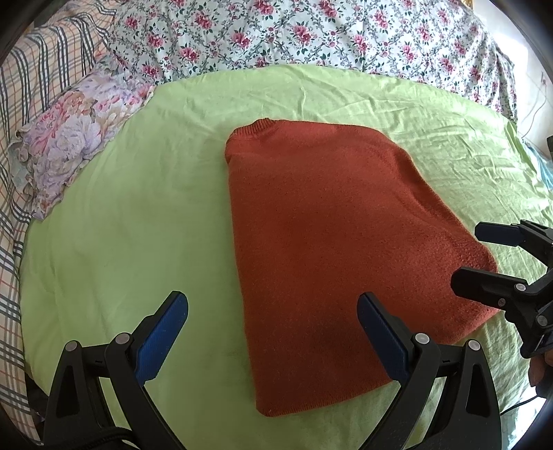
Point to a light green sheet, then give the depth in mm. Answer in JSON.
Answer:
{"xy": [138, 215], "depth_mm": 252}

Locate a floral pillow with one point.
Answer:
(65, 138)

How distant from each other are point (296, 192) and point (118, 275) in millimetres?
229

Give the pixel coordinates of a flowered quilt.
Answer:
(311, 37)

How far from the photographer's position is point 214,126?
329 millimetres

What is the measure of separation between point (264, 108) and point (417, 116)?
0.328m

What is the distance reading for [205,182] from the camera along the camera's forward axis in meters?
0.266

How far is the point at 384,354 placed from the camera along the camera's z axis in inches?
2.95

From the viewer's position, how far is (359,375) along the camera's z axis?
115mm

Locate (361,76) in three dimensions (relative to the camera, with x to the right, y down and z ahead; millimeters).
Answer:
(215, -377, 387)

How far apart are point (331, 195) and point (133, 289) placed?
23.2 cm

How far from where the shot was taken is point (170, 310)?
0.087 m

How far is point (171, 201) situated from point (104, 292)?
150 mm

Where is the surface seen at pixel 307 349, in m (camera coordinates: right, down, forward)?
(0.023, 0.081, 0.129)

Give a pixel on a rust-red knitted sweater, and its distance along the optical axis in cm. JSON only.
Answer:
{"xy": [331, 249], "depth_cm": 16.5}

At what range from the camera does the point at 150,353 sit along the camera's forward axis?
0.206 ft

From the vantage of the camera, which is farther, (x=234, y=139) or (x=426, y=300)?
(x=234, y=139)

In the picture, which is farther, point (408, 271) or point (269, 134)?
point (269, 134)

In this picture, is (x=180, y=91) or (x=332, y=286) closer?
(x=332, y=286)

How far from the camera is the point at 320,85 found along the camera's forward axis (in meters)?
0.381

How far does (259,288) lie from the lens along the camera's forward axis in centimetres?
15.6
